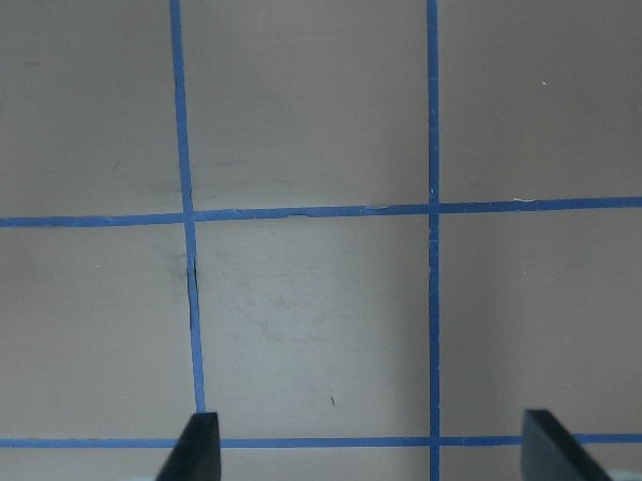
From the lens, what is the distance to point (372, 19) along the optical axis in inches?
18.15

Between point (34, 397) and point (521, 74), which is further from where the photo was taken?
point (34, 397)

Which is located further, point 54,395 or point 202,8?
point 54,395

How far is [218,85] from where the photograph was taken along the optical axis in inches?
18.78

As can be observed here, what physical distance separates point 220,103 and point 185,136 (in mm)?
47

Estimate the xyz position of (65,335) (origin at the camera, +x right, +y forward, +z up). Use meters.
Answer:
(-0.264, 0.517, -0.099)

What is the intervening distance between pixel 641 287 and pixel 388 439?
29.1cm

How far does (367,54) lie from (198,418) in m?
0.40

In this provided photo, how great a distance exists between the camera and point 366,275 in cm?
49.0

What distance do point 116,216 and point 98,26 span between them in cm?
18.3

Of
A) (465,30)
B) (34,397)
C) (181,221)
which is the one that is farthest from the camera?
(34,397)

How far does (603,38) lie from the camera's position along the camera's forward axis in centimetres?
45.0

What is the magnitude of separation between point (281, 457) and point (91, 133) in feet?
1.25

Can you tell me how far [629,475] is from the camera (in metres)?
0.50

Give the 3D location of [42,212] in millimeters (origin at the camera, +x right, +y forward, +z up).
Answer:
(-280, 503, 28)

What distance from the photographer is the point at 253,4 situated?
0.47m

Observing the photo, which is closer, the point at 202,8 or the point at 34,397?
the point at 202,8

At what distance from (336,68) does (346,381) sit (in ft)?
1.01

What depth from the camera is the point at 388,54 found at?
46.4cm

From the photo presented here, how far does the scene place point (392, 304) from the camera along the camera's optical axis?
491 millimetres

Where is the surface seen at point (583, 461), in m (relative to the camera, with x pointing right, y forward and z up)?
(0.061, 0.114, -0.052)

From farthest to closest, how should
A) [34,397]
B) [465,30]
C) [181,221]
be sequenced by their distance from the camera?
1. [34,397]
2. [181,221]
3. [465,30]

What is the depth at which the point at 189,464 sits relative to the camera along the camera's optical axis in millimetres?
117
